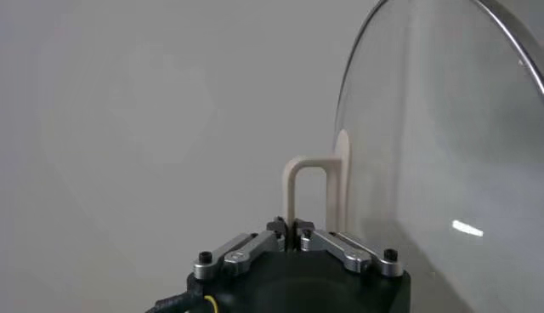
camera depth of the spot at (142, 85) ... 22 inches
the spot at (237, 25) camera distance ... 21 inches
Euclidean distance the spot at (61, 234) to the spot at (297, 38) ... 26 inches
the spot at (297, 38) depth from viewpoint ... 21 inches
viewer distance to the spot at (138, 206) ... 24 inches
